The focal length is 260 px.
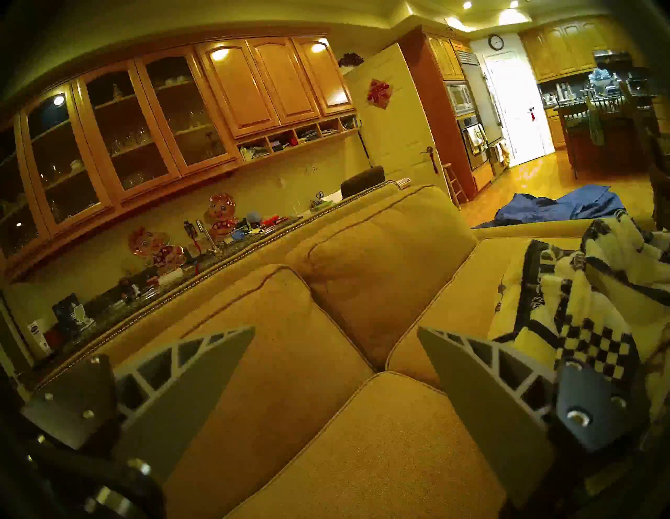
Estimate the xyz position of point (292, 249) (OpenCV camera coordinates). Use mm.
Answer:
(-110, -28, 665)

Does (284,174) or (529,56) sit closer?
(284,174)

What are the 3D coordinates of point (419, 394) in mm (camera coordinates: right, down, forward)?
(137, 215, 390)

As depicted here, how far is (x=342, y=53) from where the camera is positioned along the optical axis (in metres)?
2.661

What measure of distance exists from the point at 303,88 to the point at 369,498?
8.360 ft

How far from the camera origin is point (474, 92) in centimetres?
338.8

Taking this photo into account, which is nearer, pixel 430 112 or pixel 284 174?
pixel 284 174

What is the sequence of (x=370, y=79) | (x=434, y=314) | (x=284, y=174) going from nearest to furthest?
(x=434, y=314) < (x=284, y=174) < (x=370, y=79)

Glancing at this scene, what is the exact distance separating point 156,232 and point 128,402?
2051mm

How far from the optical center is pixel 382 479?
0.914ft

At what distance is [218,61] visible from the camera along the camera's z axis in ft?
5.331

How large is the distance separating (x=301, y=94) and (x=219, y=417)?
2372mm

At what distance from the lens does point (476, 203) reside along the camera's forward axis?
314.6cm

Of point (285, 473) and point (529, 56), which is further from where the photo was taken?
point (529, 56)

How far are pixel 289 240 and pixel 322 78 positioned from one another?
7.159 feet

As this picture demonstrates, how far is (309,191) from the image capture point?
7.961 feet

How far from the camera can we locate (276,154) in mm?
1956

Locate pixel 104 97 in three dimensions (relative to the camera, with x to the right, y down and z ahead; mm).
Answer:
(-1464, -1039, 1237)

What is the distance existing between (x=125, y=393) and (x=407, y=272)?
2.037ft

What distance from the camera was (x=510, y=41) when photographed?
3.418 meters

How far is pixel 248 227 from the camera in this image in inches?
75.66

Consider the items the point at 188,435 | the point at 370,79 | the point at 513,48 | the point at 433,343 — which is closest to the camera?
the point at 188,435

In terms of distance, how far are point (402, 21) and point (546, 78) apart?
10.755ft
